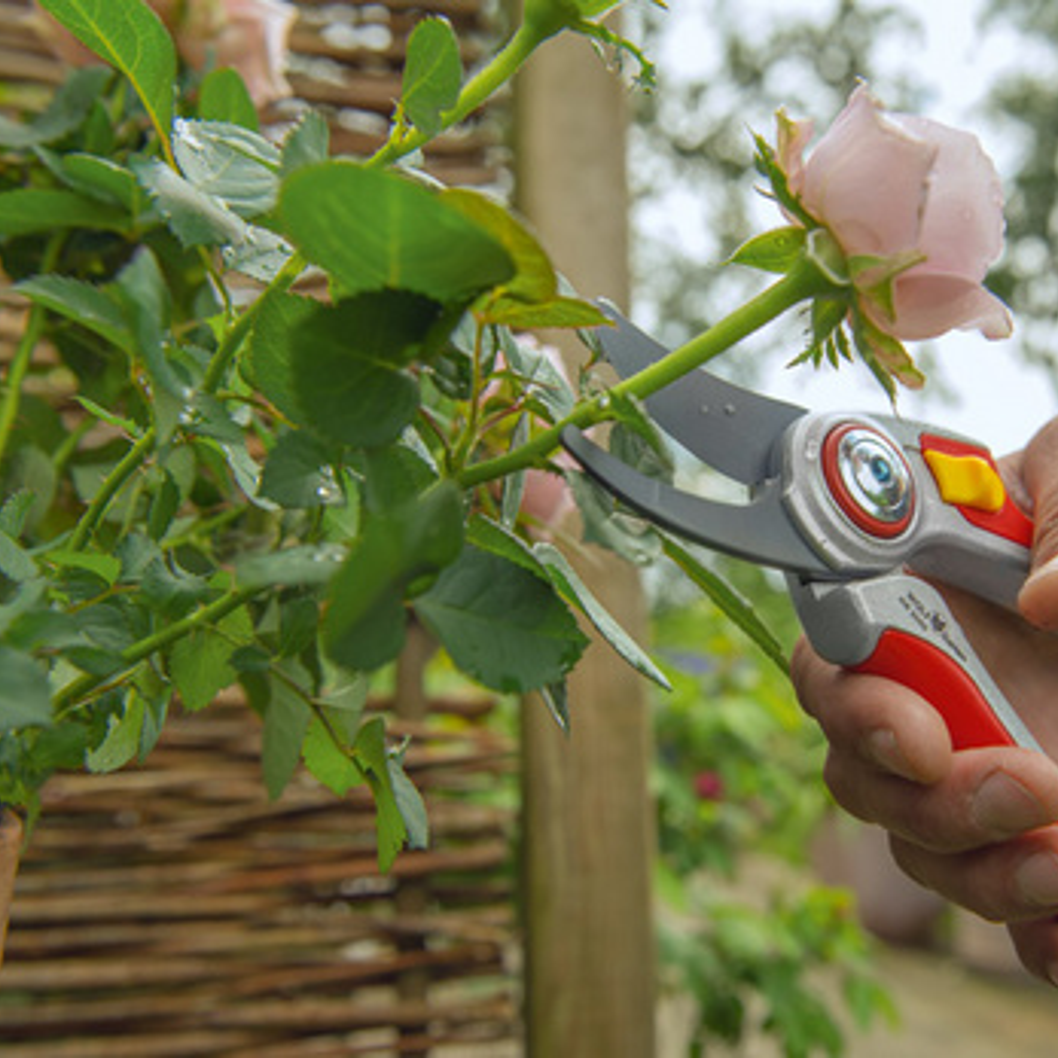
the curved cutting blade at (702, 513) distance from the pruning shears at (894, 608) = 6 cm
nearer of the curved cutting blade at (702, 513) and the surface at (565, 89) = the curved cutting blade at (702, 513)
lens-to-pruning shears at (894, 608) distance = 35 cm
range to the surface at (343, 71) = 55 cm
the surface at (343, 330) or the surface at (181, 843) in front = the surface at (343, 330)
